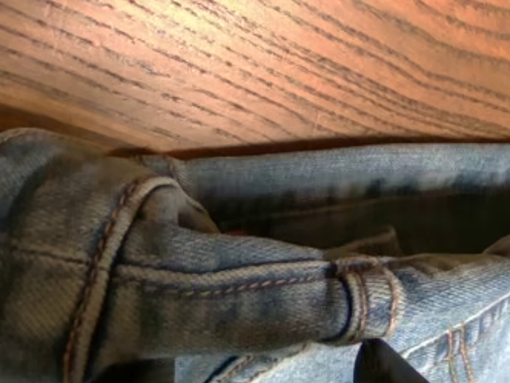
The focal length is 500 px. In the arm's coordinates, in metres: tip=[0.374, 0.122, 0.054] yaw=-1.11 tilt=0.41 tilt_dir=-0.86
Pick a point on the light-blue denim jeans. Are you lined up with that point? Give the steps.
Light-blue denim jeans: pixel (45, 286)
Going straight down, the gripper lands at: (237, 316)
Offset right in the picture ≈ -0.037 m
Offset up in the picture ≈ 0.009 m
Picture right, in the arm's axes = (cos(yaw), sin(yaw)) = (cos(-1.11), sin(-1.11)) = (0.445, -0.896)
Picture up, in the arm's axes = (-sin(yaw), cos(yaw)) = (0.896, 0.445)
Move = offset right * picture right + offset up * picture up = -0.037 * (0.445, -0.896) + 0.009 * (0.896, 0.445) = (-0.008, 0.037) m
Goal = tip + move = (0.374, 0.122) + (-0.008, 0.037) = (0.366, 0.159) m
Length of the move = sqrt((-0.008)^2 + 0.037^2) = 0.038 m
Lined up (within 0.02 m)? 0.038 >= 0.02, so no
